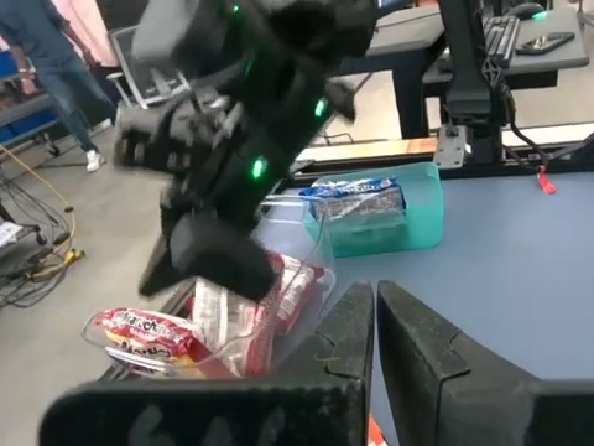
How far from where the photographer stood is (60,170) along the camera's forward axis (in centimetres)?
440.9

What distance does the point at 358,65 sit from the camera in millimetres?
1009

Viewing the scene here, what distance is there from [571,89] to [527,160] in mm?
2767

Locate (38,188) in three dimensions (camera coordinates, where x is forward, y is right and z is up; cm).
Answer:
(383.6, -231.1, 30.5)

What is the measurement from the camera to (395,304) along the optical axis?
87 millimetres

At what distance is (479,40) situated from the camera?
0.488 m

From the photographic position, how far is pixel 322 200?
503mm

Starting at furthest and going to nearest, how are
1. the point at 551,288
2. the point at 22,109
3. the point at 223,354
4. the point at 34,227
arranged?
the point at 22,109
the point at 34,227
the point at 551,288
the point at 223,354

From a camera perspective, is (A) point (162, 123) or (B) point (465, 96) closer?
(A) point (162, 123)

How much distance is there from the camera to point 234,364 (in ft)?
1.153

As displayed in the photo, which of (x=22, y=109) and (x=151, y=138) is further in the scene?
(x=22, y=109)

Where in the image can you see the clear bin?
[254,335]

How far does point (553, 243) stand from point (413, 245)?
0.547 feet

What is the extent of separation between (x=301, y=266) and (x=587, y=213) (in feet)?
1.218

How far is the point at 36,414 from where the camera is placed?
64.73 inches

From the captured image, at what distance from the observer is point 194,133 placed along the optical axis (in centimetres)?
26.0

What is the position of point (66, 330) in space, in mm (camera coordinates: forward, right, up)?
(2060, -1120, -524)

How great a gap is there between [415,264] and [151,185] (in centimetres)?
324.2
